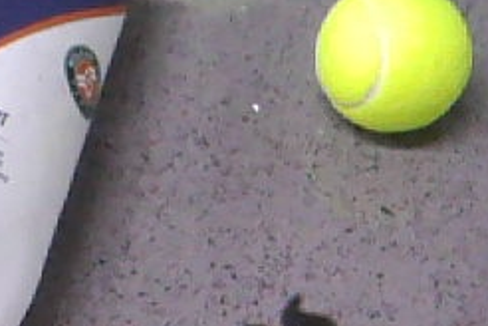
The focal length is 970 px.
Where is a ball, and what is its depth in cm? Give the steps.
Location: (395, 38)
Opposite edges: (316, 54), (471, 54)
Apparent span = 471 − 316 = 155 px
Actual span ≈ 6.5 cm
Depth = focal length × actual span / apparent span = 970 × 6.5 / 155 = 40.7 cm
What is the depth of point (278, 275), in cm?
37.9
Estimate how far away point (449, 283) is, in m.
0.381
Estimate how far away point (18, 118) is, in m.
0.346
